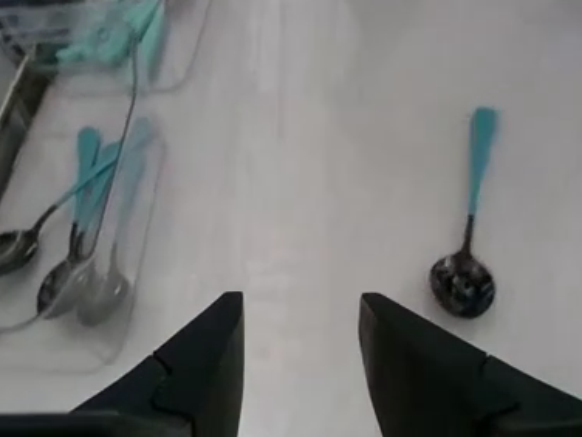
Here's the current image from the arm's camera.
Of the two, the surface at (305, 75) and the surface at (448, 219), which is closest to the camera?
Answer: surface at (448, 219)
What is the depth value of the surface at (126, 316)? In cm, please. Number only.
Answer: 37.1
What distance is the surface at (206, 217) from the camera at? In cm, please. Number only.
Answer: 41.1
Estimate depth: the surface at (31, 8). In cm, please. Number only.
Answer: 50.8
